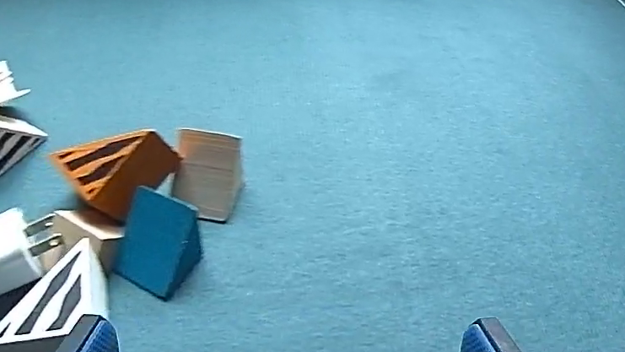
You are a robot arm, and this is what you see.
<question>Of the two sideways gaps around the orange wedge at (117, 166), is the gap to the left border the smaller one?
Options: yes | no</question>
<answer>yes</answer>
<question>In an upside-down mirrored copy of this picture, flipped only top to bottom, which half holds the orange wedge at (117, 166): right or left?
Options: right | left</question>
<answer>left</answer>
